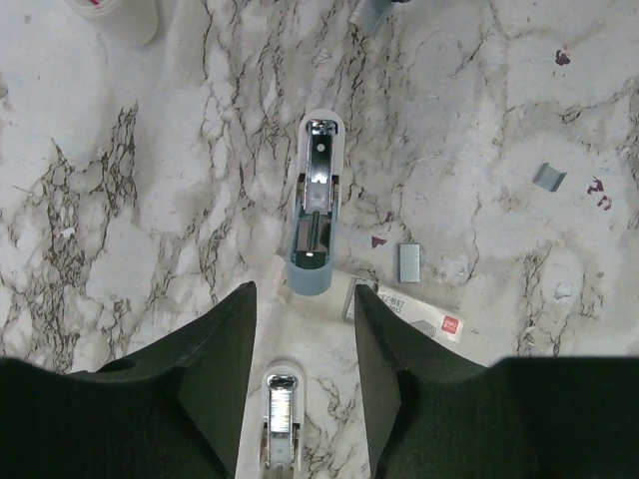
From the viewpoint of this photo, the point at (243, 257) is 9.7 inches away.
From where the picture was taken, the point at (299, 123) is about 9.3 inches away.
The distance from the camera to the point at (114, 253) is 9.8 inches.
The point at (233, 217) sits 9.6 inches from the camera.
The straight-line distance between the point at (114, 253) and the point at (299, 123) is 5.7 inches.
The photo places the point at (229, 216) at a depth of 9.6 inches.
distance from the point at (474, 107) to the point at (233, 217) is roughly 6.3 inches
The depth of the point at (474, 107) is 9.2 inches.
